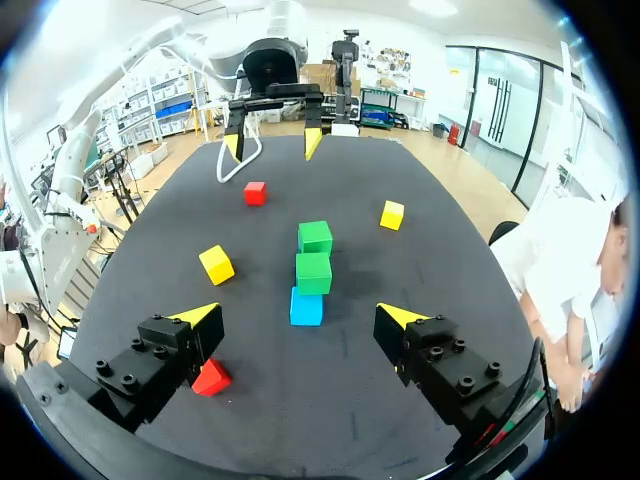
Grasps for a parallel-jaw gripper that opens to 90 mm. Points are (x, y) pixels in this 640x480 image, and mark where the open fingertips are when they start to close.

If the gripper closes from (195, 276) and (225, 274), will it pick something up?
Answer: No

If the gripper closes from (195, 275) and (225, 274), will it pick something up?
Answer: No

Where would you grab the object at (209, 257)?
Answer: [[201, 279], [236, 259]]

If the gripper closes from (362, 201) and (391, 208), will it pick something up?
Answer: No

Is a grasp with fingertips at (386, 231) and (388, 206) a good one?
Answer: Yes

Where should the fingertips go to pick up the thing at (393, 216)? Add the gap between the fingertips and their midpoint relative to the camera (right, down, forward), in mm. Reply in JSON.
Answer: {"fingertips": [[375, 214], [406, 223]], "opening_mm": 52, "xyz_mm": [134, -21, 316]}

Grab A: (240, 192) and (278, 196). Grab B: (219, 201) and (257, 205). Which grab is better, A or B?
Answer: A

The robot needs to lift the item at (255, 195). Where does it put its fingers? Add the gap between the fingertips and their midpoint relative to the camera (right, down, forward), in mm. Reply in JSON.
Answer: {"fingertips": [[242, 197], [271, 197]], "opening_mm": 53, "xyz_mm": [-86, -62, 358]}

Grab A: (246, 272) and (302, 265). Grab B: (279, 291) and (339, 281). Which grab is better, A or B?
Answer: B

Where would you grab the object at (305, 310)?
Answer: [[282, 289], [340, 293]]

